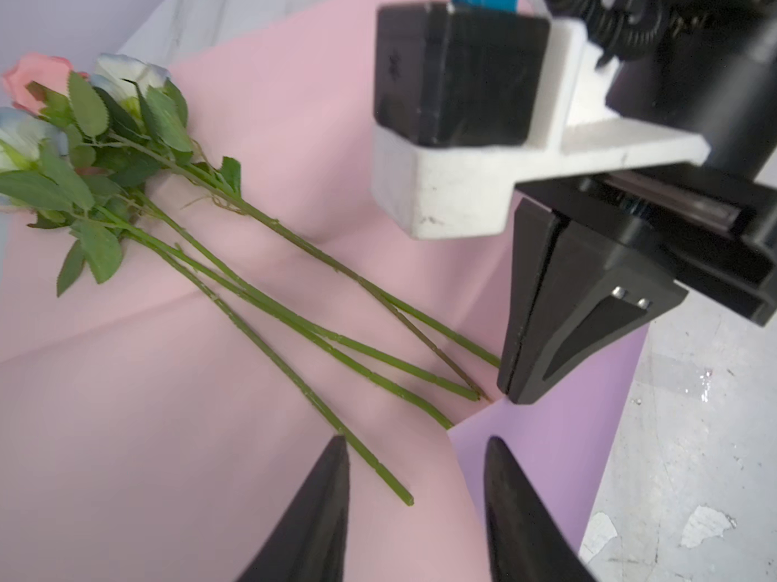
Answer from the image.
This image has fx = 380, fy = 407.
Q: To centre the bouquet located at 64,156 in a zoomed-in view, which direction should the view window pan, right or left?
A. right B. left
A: B
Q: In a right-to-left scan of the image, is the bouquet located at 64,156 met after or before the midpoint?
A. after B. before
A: A
